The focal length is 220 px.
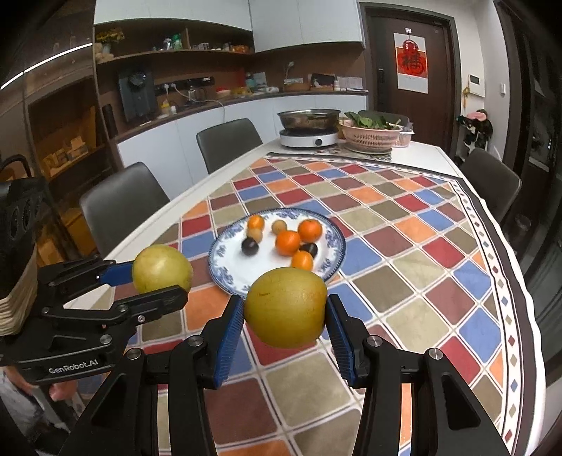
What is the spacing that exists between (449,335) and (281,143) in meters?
0.855

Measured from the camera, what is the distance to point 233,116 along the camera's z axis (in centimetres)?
136.1

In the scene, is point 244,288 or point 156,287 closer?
point 156,287

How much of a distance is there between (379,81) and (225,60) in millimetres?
1566

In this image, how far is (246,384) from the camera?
0.189 meters

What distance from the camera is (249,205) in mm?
484

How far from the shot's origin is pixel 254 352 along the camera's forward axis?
0.720 feet

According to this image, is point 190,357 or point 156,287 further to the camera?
point 156,287

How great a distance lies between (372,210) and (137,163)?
94.0 centimetres

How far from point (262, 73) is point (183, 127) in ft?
4.814

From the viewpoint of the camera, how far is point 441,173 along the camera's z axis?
0.569 m

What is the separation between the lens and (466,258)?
0.916ft

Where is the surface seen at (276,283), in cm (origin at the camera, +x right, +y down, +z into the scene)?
(-0.4, 2.1, 10.9)

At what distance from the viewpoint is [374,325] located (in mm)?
228

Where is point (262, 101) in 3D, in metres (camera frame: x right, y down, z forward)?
(-0.193, -1.238, 1.625)

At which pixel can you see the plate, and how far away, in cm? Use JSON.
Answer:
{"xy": [224, 259], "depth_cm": 33.4}

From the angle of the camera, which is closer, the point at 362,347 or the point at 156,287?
the point at 362,347

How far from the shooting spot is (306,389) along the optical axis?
0.591 ft
